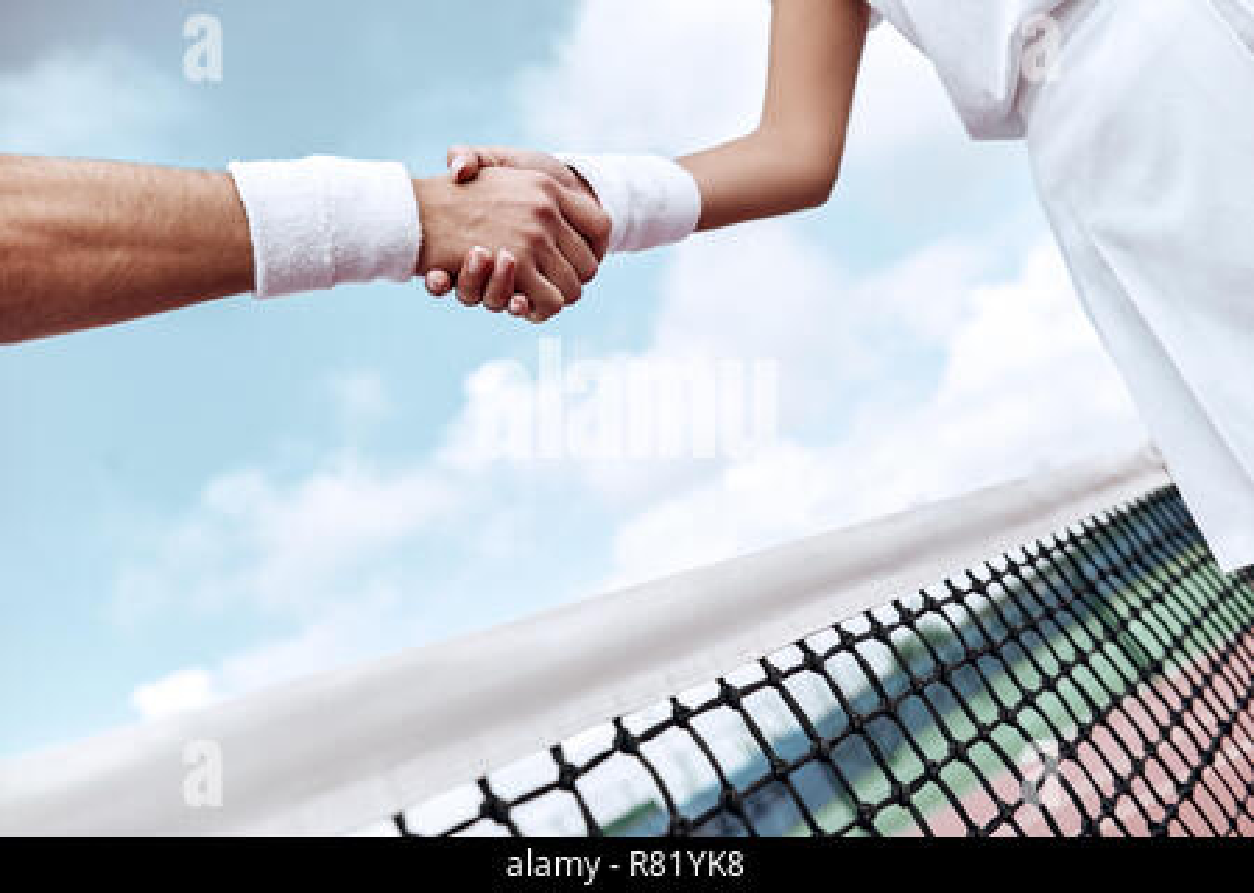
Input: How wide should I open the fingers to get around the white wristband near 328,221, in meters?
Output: Approximately 0.080 meters
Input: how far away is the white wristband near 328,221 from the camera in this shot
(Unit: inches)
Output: Approximately 24.6 inches
